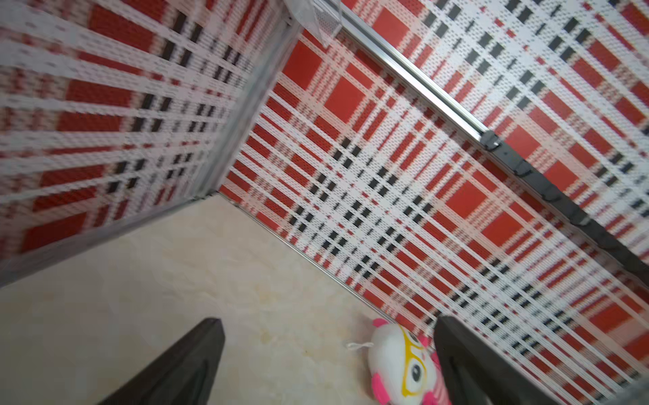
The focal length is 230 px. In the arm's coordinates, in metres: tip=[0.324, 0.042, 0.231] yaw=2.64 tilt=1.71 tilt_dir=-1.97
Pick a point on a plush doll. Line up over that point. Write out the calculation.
Plush doll: pixel (406, 373)
Spot straight below the gripper: below the picture
Offset right in the picture ≈ 0.264 m
Offset up in the picture ≈ 0.198 m
Picture right, in the arm's axes = (cos(yaw), sin(yaw)) = (cos(2.64), sin(2.64)) = (-0.877, 0.481)
Picture up, in the arm's axes = (-sin(yaw), cos(yaw)) = (-0.481, -0.877)
Move = offset right × picture right + offset up × picture up = 0.264 × (-0.877, 0.481) + 0.198 × (-0.481, -0.877) = (-0.327, -0.047) m
New position = tip + move = (0.324, 0.042) + (-0.327, -0.047) = (-0.003, -0.005) m
Length of the move = √((-0.327)² + (-0.047)²) = 0.330 m
Lined up before moving (within 0.02 m)? 0.330 ≥ 0.02, so no
